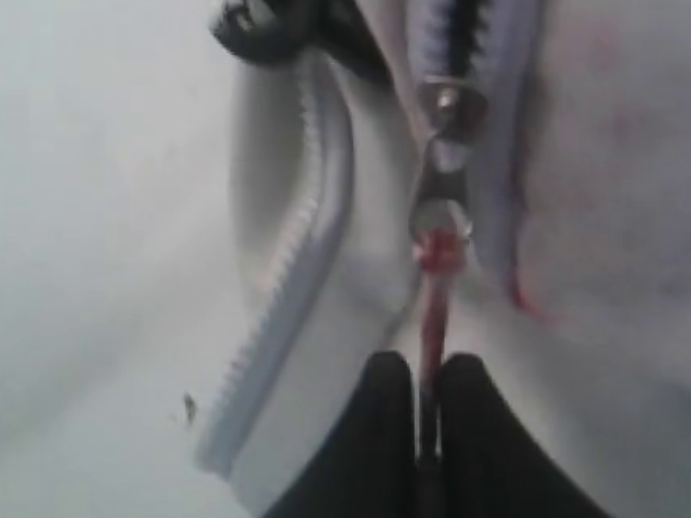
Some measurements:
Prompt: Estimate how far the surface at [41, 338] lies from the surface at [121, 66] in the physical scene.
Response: The distance is about 100 mm.

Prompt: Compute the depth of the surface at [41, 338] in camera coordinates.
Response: 285 mm or so.

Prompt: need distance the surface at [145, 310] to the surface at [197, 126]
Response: I'd say 65 mm.

